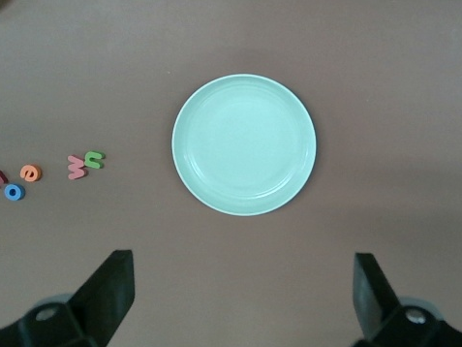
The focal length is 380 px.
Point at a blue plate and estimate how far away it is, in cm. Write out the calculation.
Pixel: (244, 141)
Opposite edges: (172, 144), (315, 144)
Apparent span = 315 - 172 = 143 px
Physical span ~ 19.7 cm
Distance from the camera = focal length * physical span / apparent span = 380 * 19.7 / 143 = 52.3 cm
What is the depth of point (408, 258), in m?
0.555
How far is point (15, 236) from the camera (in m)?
0.575
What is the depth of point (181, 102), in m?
0.537
